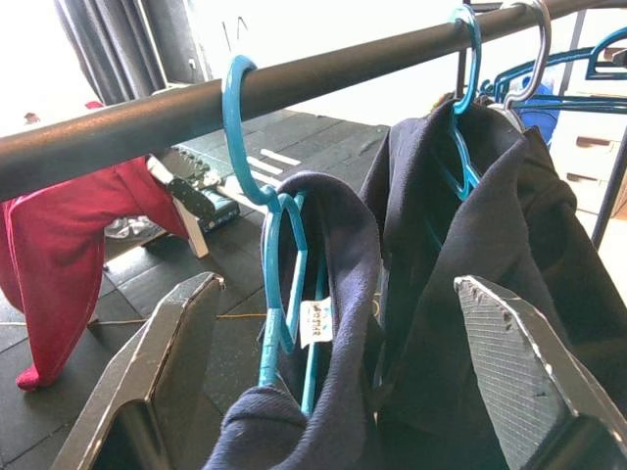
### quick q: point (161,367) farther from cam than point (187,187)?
no

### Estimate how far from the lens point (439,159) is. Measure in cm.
27.9

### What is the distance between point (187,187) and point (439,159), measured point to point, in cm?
97.5

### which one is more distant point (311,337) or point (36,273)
point (36,273)

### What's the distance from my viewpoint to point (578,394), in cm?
6.8

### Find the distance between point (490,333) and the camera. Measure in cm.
9.5

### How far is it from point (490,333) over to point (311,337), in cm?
12.8

